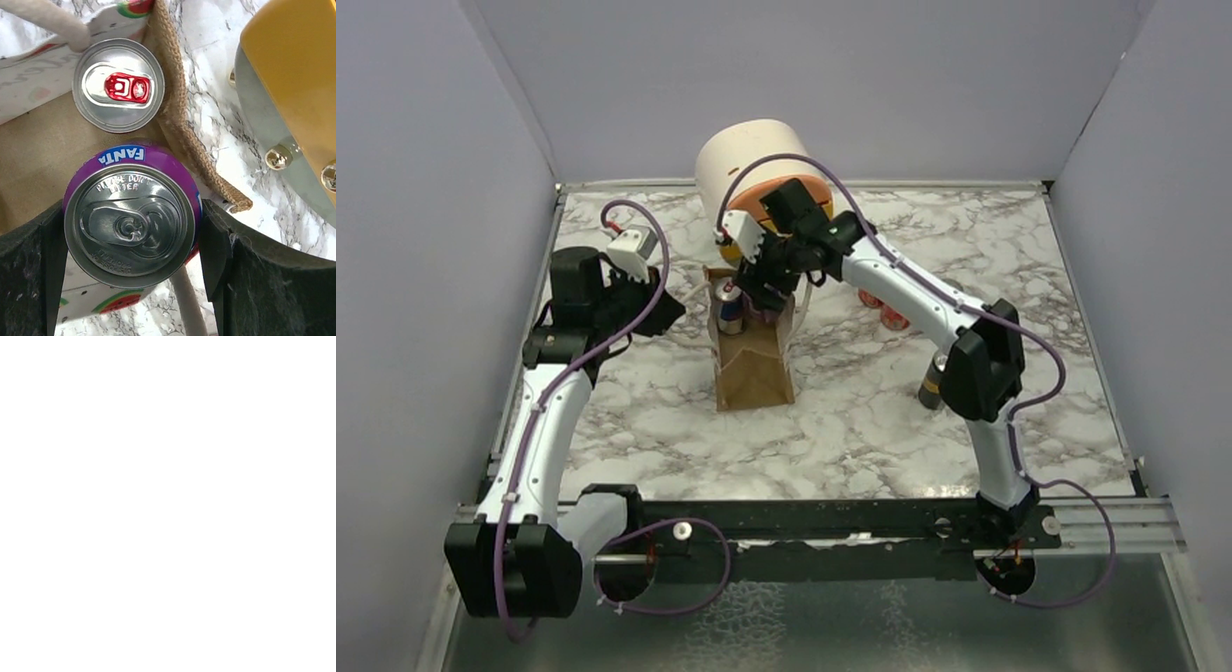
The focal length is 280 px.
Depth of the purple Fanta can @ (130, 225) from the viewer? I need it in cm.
11.1
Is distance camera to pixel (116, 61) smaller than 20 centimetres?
yes
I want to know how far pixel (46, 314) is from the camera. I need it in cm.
9.7
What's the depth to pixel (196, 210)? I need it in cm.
11.8
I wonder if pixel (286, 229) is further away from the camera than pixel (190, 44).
yes
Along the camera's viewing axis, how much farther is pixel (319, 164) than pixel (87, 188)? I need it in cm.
9.7
